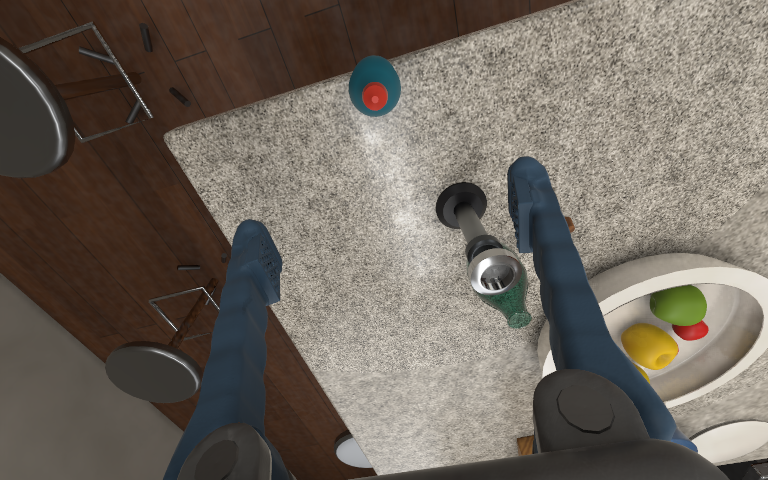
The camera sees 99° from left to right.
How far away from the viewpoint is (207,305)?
2.029 meters

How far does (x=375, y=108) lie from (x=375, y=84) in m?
0.026

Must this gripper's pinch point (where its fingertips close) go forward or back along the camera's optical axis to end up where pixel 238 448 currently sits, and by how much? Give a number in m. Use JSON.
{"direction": "back", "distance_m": 0.104}

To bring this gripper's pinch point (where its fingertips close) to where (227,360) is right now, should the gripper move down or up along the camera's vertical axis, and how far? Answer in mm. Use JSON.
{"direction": "down", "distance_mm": 49}

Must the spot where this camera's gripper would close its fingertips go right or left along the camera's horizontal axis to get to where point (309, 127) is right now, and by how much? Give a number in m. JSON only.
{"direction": "left", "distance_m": 0.128}

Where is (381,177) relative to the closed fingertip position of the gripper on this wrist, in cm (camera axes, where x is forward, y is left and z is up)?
(43.7, 0.6, 10.3)

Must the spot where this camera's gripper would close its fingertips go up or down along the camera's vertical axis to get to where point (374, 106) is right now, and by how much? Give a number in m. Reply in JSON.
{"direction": "up", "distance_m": 0.145}

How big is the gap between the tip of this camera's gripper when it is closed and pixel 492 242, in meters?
0.355

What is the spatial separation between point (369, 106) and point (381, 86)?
26 mm

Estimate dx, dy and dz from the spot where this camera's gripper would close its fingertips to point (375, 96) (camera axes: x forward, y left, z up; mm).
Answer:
(205, 11, 153)

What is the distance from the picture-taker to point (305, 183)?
616 mm

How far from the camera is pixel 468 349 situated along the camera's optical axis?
87.9 cm

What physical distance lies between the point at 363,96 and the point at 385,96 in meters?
0.026

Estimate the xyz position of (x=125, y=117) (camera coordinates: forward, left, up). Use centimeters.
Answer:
(143.6, 112.6, 53.4)

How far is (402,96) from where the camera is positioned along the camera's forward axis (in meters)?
0.540

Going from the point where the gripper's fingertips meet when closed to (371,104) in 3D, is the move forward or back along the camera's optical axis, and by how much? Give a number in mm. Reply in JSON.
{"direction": "forward", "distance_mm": 213}

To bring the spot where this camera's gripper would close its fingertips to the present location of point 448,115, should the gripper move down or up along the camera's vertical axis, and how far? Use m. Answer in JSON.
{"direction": "up", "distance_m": 0.197}

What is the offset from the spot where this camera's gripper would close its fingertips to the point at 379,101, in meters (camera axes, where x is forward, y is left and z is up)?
(0.210, 0.007, 0.149)

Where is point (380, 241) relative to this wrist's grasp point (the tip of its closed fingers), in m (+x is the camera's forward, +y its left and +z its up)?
(0.513, 0.009, -0.016)

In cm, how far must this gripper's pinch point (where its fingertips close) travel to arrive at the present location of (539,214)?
7.7
